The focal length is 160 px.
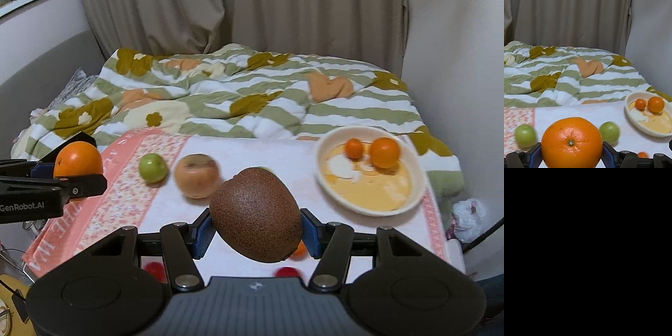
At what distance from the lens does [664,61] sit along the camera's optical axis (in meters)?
1.08

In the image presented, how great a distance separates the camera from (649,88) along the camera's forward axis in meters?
0.91

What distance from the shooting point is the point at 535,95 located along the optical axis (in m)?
0.77

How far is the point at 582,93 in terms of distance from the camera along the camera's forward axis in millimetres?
860

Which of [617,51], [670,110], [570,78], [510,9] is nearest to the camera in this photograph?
[670,110]

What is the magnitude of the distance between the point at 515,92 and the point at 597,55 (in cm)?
75.5

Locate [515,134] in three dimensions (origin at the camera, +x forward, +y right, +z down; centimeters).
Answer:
(29.8, -15.5, 10.4)

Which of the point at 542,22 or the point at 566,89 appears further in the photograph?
the point at 542,22

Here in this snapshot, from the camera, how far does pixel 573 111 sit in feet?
1.46

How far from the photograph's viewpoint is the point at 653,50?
1.18 meters

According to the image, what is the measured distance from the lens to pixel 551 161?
114mm

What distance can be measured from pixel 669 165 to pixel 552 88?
29.39 inches

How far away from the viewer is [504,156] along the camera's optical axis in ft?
0.92

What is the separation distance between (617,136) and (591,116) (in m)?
0.11

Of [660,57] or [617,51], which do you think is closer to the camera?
[660,57]

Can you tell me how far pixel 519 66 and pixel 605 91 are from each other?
600 mm

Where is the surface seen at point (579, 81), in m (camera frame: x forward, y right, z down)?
(0.928, -0.047, -0.016)

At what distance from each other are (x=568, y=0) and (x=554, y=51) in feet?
1.65

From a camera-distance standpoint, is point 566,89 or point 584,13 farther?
point 584,13

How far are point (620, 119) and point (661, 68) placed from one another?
845 mm

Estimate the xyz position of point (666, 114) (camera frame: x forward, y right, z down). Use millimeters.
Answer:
(495, 277, 96)

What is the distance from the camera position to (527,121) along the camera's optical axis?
1.249 feet

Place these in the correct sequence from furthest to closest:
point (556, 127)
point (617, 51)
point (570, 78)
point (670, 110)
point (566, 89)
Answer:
point (617, 51) → point (570, 78) → point (566, 89) → point (670, 110) → point (556, 127)
